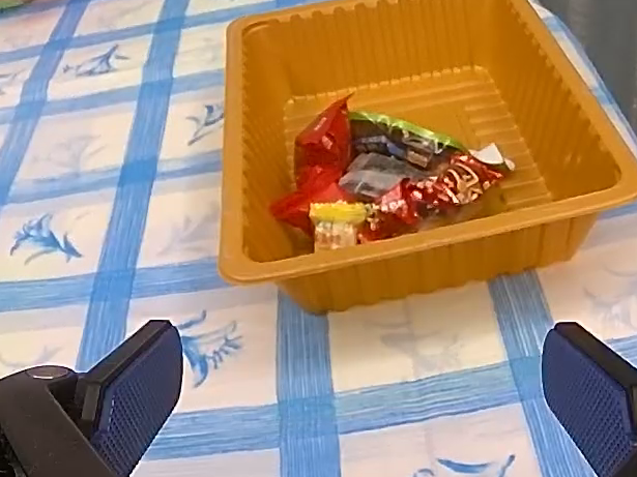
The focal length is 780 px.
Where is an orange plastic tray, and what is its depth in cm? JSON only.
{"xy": [454, 57], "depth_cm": 56.9}
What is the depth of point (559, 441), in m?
0.32
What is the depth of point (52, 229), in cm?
49.0
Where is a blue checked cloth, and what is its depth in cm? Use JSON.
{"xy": [16, 174], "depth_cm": 54.6}
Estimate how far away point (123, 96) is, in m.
0.61
